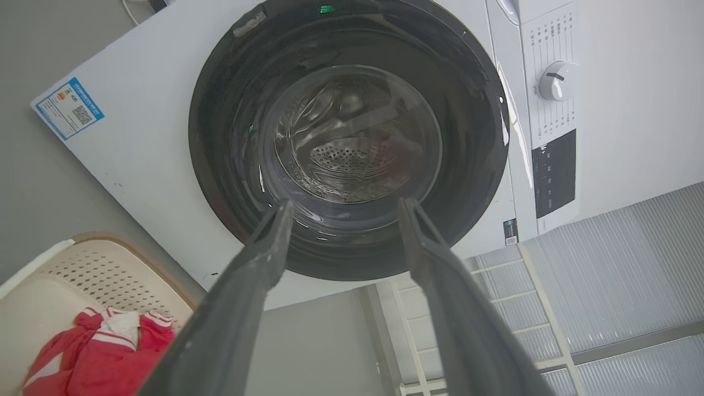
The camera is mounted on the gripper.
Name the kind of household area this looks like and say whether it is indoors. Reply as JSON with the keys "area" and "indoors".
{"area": "laundry area", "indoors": true}
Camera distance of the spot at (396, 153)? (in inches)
Somewhere near 19.5 inches.
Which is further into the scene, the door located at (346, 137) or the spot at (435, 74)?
It's the door located at (346, 137).
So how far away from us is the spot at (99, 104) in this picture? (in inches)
It's 16.5 inches away.
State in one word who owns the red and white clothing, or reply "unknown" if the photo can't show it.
Unknown
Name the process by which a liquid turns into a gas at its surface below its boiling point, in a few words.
Evaporation
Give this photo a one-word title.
Laundry
